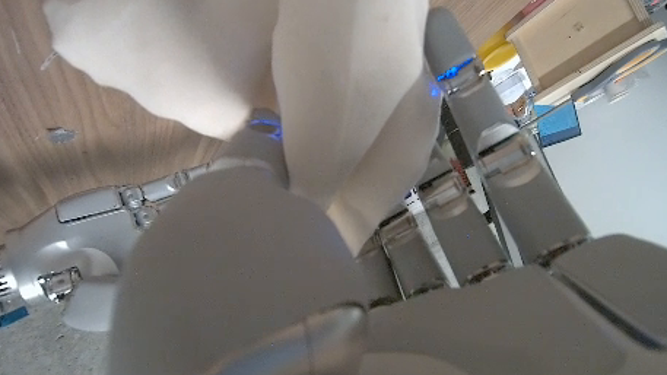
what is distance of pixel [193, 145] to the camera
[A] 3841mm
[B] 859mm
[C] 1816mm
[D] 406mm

[D]

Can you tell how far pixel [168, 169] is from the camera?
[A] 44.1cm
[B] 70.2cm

[A]

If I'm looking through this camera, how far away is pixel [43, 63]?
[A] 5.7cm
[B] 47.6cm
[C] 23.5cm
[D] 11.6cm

[C]

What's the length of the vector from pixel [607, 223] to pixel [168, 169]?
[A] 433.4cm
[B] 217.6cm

[B]

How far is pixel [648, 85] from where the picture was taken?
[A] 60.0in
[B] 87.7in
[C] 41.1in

[A]

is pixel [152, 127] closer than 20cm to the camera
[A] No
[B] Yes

[A]

